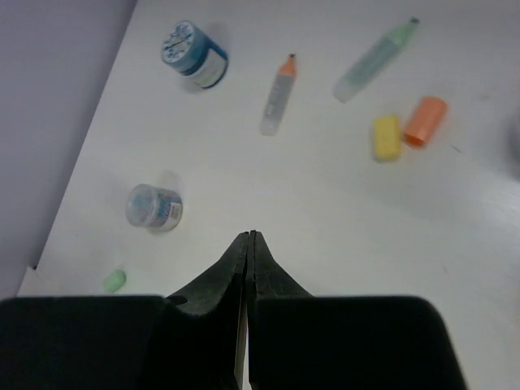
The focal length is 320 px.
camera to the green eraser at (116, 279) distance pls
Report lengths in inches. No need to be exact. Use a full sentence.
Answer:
The distance from the camera to the green eraser at (116, 279) is 19 in.
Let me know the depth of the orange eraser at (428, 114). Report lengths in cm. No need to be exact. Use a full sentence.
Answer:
The orange eraser at (428, 114) has a depth from the camera of 28 cm.
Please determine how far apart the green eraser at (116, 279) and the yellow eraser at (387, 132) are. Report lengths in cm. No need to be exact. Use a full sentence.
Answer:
Going straight from the green eraser at (116, 279) to the yellow eraser at (387, 132) covers 43 cm.
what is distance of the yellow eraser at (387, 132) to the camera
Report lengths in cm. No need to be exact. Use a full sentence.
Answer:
The distance between the lens and the yellow eraser at (387, 132) is 30 cm.
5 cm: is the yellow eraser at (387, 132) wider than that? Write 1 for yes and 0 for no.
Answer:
0
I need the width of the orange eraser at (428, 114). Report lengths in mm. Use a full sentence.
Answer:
The breadth of the orange eraser at (428, 114) is about 24 mm.
